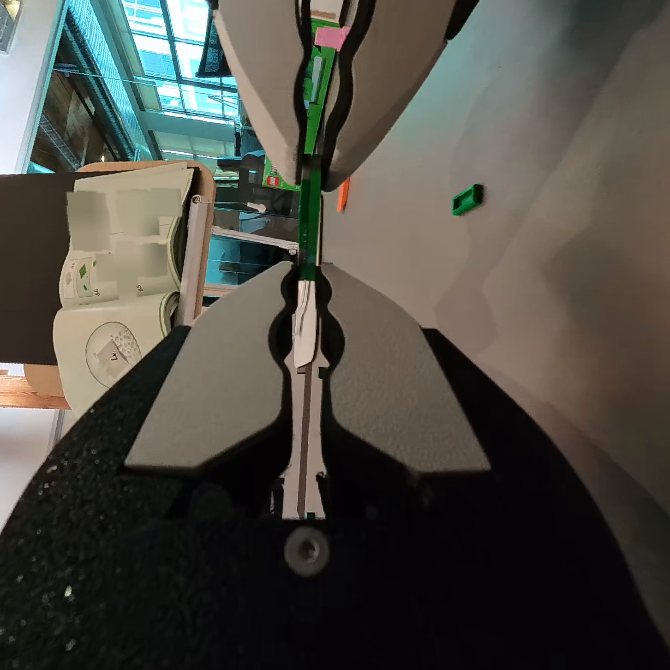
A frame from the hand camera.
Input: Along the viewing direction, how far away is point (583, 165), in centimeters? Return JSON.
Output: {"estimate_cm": 10.3}
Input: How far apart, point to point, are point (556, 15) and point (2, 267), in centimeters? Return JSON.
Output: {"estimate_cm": 66.1}
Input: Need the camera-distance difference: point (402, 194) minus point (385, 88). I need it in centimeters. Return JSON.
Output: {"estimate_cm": 12.1}
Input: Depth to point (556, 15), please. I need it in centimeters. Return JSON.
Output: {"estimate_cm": 11.2}
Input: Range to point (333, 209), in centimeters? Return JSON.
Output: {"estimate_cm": 40.5}
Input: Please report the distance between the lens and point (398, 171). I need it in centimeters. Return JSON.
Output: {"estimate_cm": 22.8}
